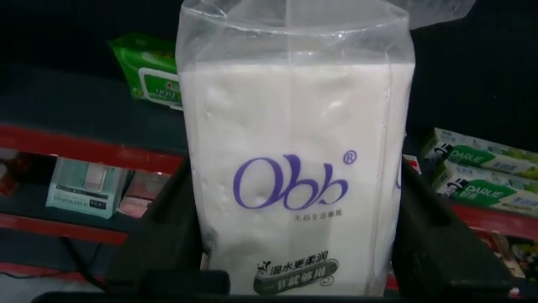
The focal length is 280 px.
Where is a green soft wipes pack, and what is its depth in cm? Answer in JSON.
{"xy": [143, 51], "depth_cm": 42.7}
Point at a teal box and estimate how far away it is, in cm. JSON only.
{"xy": [87, 183], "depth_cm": 75.0}
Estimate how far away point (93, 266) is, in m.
1.026
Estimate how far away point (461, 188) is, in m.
0.456
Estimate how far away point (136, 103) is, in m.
0.494
